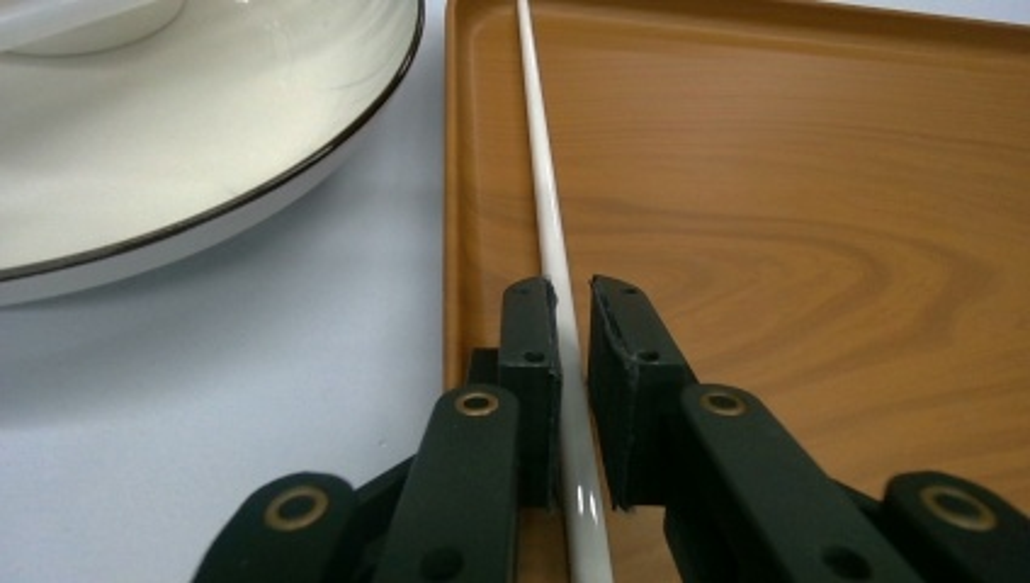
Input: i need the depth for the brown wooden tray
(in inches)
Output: 6.1 in.
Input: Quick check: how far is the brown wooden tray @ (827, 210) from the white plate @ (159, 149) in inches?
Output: 7.2 in.
